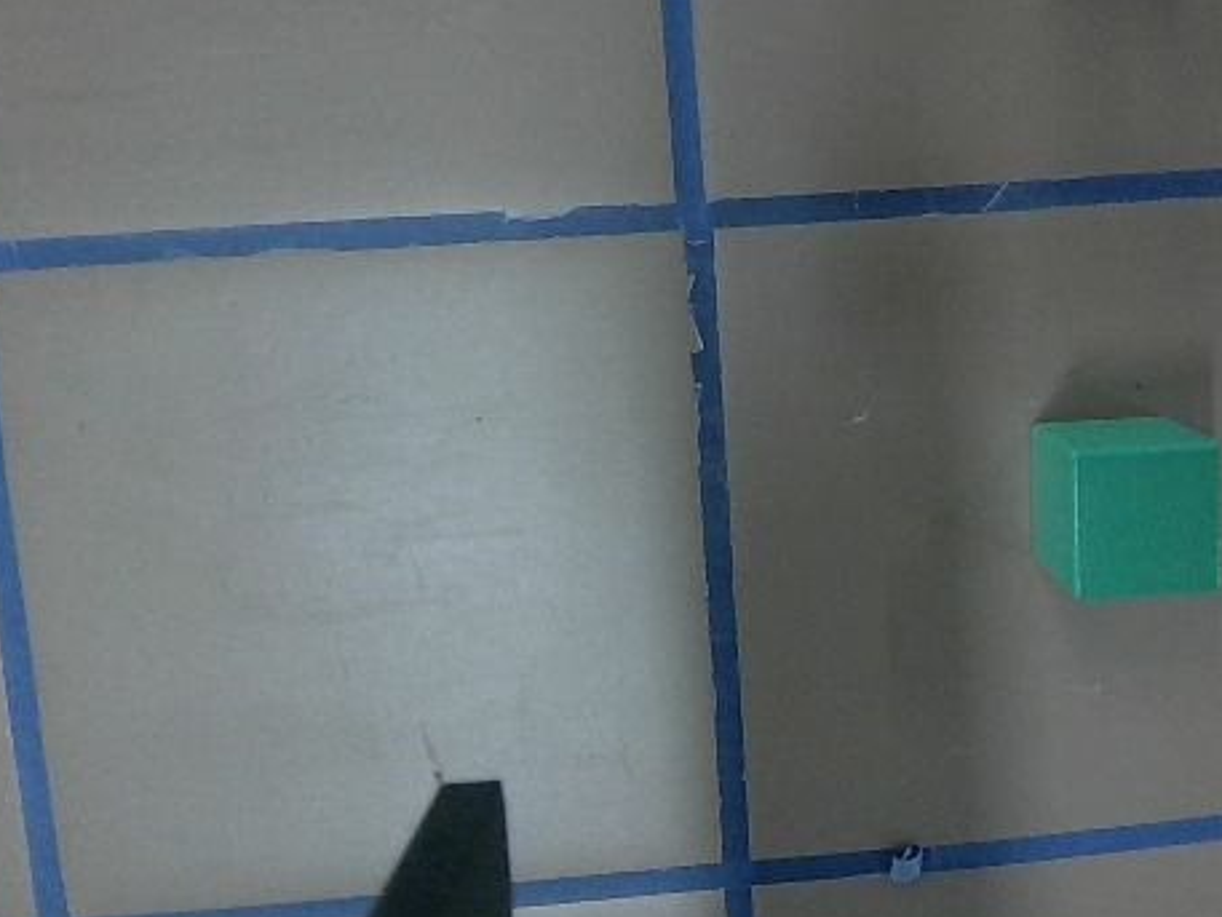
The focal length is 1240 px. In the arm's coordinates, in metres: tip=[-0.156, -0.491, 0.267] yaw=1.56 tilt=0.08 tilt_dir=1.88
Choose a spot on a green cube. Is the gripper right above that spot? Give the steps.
Green cube: at (1127, 487)
Where the gripper would land: (760, 455)
Gap right in the image ~ 0.113 m
Gap up in the image ~ -0.005 m
Image right, in the arm's axes = (cos(yaw), sin(yaw)) = (cos(1.56), sin(1.56)) = (0.011, 1.000)
Image up, in the arm's axes = (-sin(yaw), cos(yaw)) = (-1.000, 0.011)
Move = gap right * image right + gap up * image up = 0.113 * (0.011, 1.000) + (-0.005) * (-1.000, 0.011) = (0.006, 0.113) m
New position = tip + move = (-0.156, -0.491) + (0.006, 0.113) = (-0.150, -0.378) m
Distance to move = sqrt(0.006**2 + 0.113**2) = 0.113 m
Lined up (within 0.02 m)? 0.113 >= 0.02, so no
